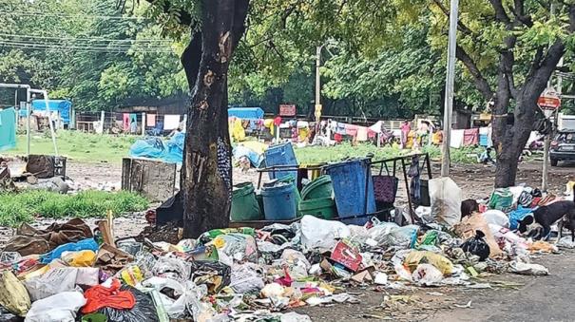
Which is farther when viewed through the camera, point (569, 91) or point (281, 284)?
point (569, 91)

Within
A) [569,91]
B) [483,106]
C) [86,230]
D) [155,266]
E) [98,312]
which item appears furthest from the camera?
[483,106]

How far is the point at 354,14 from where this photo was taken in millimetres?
13672

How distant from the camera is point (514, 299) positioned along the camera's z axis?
24.0 ft

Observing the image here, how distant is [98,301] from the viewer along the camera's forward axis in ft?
17.8

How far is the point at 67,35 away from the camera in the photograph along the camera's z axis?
51.6m

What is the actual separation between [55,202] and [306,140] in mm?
25856

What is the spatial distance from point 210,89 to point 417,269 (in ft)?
11.3

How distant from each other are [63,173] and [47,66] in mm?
36715

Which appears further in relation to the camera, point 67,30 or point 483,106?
point 67,30

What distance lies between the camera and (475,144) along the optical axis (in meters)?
34.7

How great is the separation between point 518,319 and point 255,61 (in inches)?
295

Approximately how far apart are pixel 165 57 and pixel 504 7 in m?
34.1

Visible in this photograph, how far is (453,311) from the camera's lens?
6.83 metres

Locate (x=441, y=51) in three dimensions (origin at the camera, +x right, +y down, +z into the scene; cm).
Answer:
(490, -348, 2180)

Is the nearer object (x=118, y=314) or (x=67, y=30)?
(x=118, y=314)

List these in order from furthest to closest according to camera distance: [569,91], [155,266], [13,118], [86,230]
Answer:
[569,91] > [13,118] > [86,230] > [155,266]

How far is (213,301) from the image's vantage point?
646 cm

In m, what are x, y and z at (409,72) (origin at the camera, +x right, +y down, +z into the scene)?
(4.99, -3.63, 28.14)

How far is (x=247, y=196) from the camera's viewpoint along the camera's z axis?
35.0ft

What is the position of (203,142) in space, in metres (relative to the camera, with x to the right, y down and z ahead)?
(-1.08, -0.25, 8.89)

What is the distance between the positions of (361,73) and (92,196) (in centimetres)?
2097

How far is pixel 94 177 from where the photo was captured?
19922 mm
